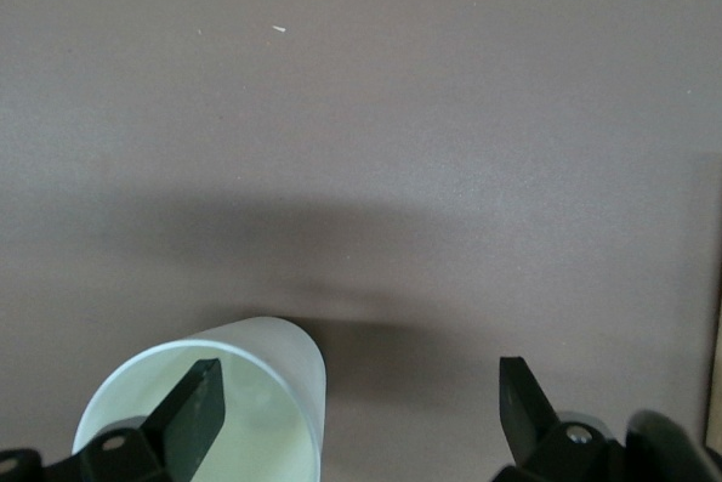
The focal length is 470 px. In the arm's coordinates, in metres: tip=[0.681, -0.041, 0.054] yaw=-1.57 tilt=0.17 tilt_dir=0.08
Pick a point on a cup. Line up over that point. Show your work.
Cup: at (271, 438)
Going straight down, the gripper lands at: (368, 326)
Gap right in the picture ≈ -0.046 m
Gap up in the picture ≈ -0.051 m
Picture right, in the arm's axes = (cos(yaw), sin(yaw)) = (cos(-1.57), sin(-1.57)) = (0.001, -1.000)
Picture up, in the arm's axes = (-sin(yaw), cos(yaw)) = (1.000, 0.001)
Move = gap right × picture right + gap up × picture up = -0.046 × (0.001, -1.000) + (-0.051) × (1.000, 0.001) = (-0.051, 0.046) m
New position = tip + move = (0.681, -0.041) + (-0.051, 0.046) = (0.630, 0.005) m
Length of the move = √((-0.051)² + 0.046²) = 0.069 m
Lined up to begin with (within 0.02 m)? 0.069 ≥ 0.02, so no
